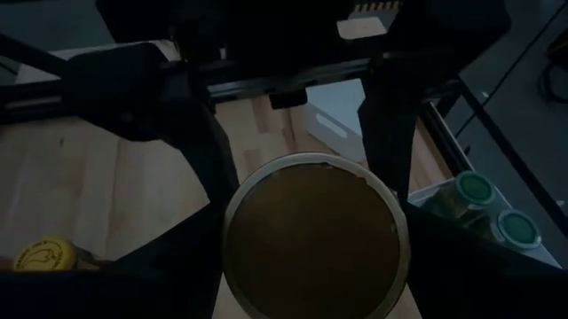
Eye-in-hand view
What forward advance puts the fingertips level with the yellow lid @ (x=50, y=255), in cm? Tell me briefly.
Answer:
To be level with the yellow lid @ (x=50, y=255), the gripper must still advance 12.9 cm.
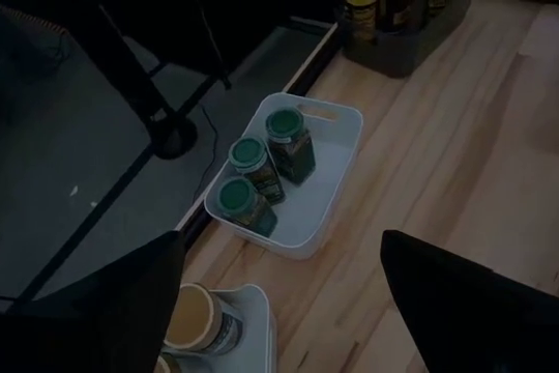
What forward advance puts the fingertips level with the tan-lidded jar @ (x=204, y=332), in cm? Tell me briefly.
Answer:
To be level with the tan-lidded jar @ (x=204, y=332), the gripper must still advance 13.6 cm.
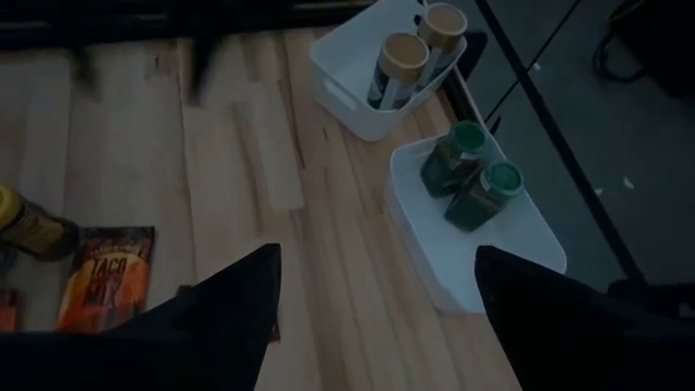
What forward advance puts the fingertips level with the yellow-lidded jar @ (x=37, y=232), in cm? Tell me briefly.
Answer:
To be level with the yellow-lidded jar @ (x=37, y=232), the gripper must still advance 20.4 cm.
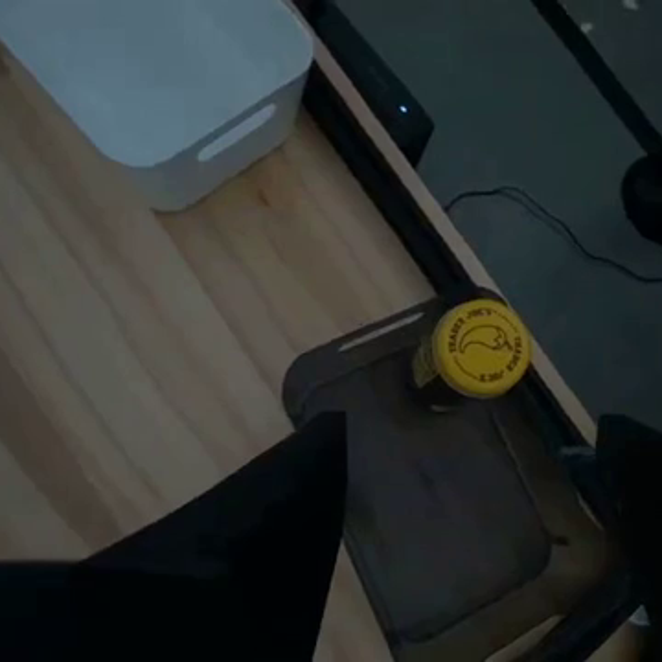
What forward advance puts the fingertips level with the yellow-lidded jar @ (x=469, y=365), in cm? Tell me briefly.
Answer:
To be level with the yellow-lidded jar @ (x=469, y=365), the gripper must still advance 17.9 cm.
